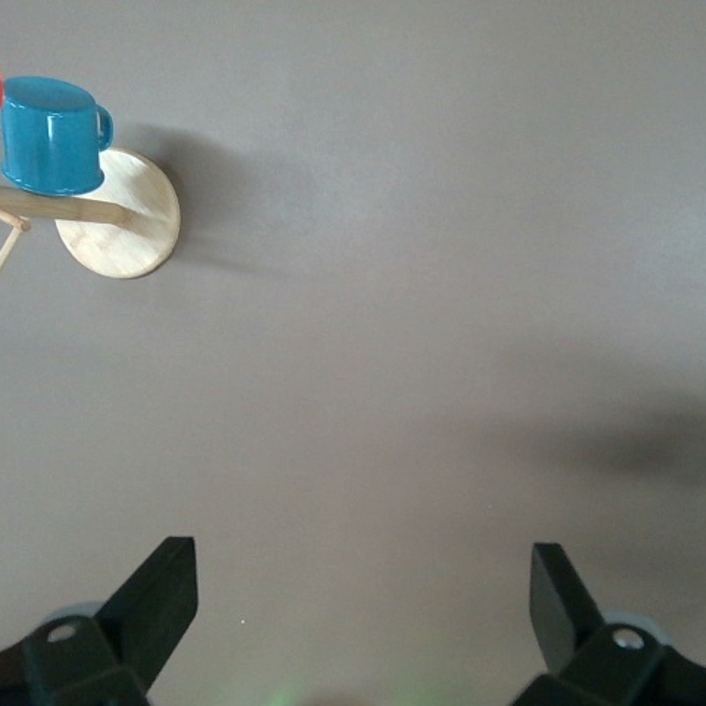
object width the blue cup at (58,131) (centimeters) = 9
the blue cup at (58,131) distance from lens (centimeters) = 43
